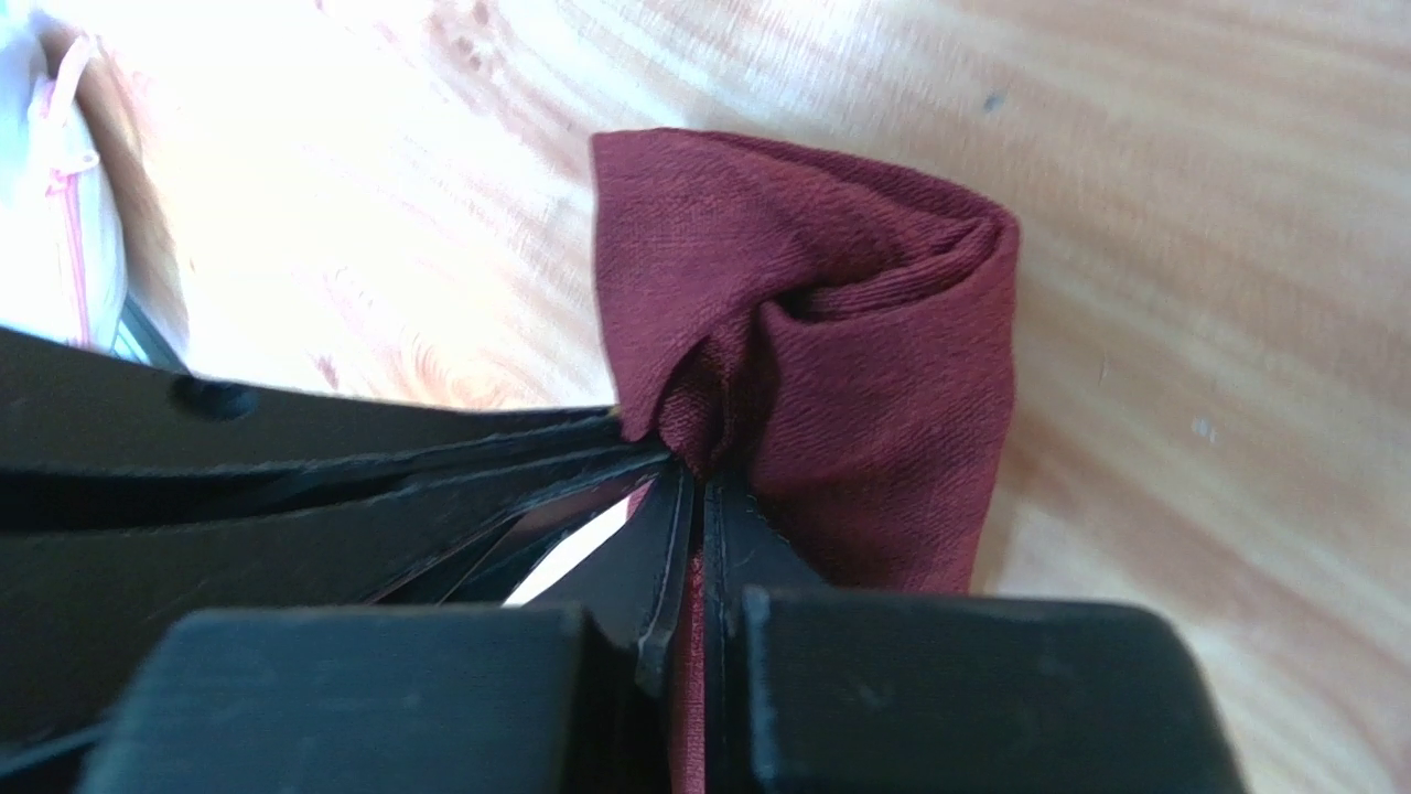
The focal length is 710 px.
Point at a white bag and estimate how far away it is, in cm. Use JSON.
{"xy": [61, 227], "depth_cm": 33.9}
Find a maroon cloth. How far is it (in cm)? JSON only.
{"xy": [806, 266], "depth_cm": 10.6}
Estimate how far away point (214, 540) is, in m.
0.082
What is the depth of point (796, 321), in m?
0.109
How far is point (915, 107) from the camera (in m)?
0.114
